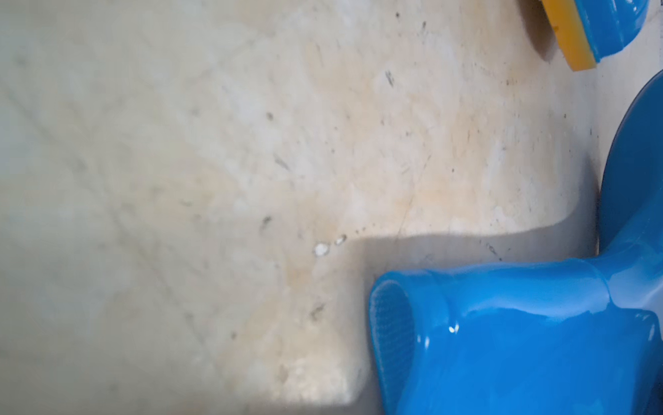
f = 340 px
How do the point at <290, 256> and the point at <83, 304> compare, which is closer to the camera?
=> The point at <83, 304>.
Is it the case that the point at <568, 151> lies farther from the camera than the point at <211, 66>?
=> Yes.
is the camera less than 0.15 meters away from the point at <466, 211>
=> Yes.
the depth at the point at <11, 397>?
=> Around 0.051 meters.
What is the distance between the camera and the point at <194, 334>?
=> Around 0.064 meters.
Measure the straight-line distance from the point at <568, 151> to the point at <211, 66>.
=> Around 0.208 meters.
